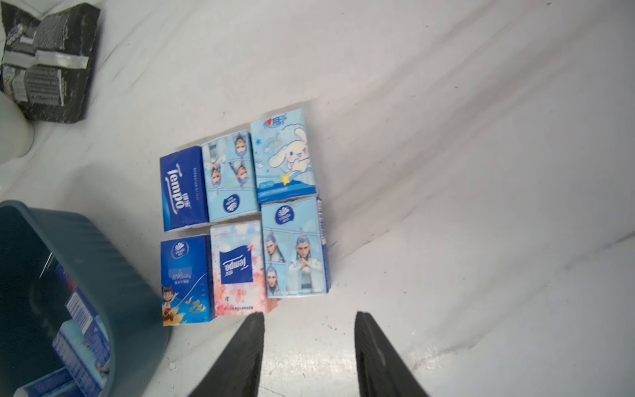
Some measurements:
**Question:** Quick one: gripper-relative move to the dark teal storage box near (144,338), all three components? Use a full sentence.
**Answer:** To bring the fingertips to the dark teal storage box, the gripper must move 15 centimetres left, 11 centimetres down and 6 centimetres forward.

